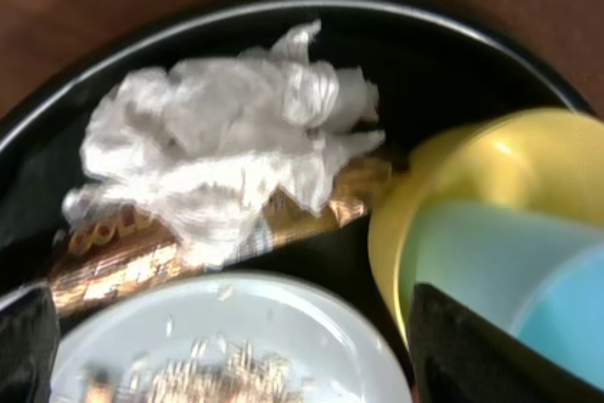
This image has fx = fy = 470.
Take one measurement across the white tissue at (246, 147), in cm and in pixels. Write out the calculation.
Physical size ~ 13.1 cm
Edge pixels: (65, 198), (373, 113)
Size in pixels = sqrt((373 - 65)**2 + (198 - 113)**2) = 320 px
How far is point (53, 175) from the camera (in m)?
0.19
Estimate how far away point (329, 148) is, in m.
0.18
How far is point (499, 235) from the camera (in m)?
0.17
